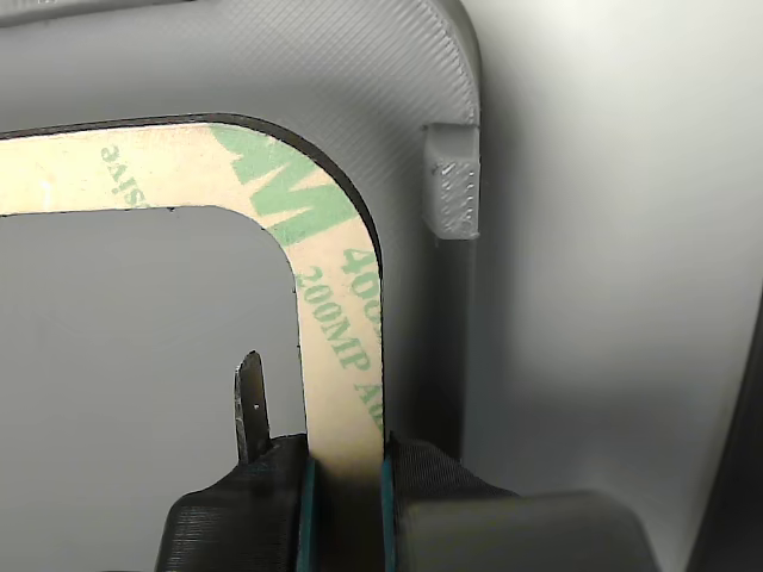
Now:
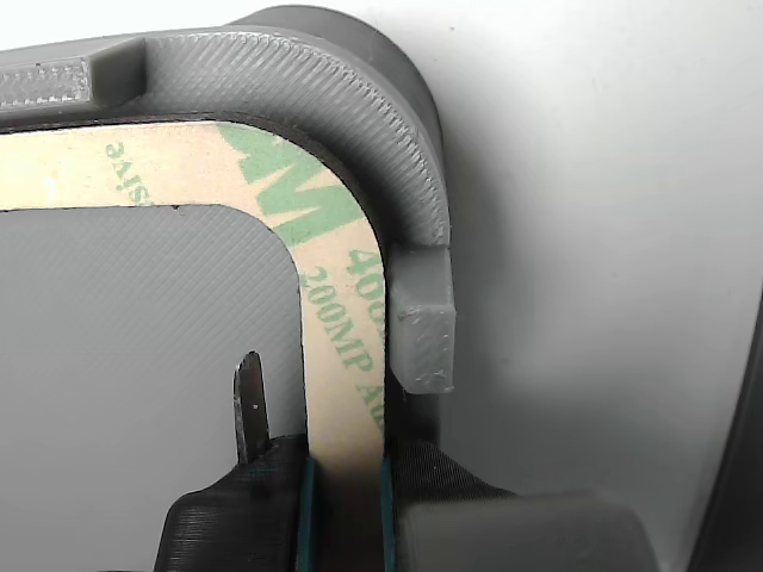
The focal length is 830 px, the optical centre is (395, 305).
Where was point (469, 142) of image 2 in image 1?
[503, 59]
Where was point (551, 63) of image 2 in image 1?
out of view
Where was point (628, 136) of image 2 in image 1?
[646, 58]
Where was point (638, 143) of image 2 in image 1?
[655, 65]
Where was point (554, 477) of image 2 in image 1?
[583, 378]
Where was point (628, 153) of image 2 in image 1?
[647, 73]
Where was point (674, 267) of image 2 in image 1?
[691, 180]
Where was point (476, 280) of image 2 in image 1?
[510, 184]
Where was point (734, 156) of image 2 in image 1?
[744, 81]
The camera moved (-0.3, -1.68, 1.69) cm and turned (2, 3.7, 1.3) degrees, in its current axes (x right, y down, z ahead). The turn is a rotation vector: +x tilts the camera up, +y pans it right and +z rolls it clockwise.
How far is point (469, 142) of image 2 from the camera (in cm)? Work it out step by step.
In image 1: (503, 59)
Lens distortion: too large to triangulate
Depth by eye ~ 16.4 cm
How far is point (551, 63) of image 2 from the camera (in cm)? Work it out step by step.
In image 1: out of view, so can't triangulate
Depth by eye ~ 15.7 cm
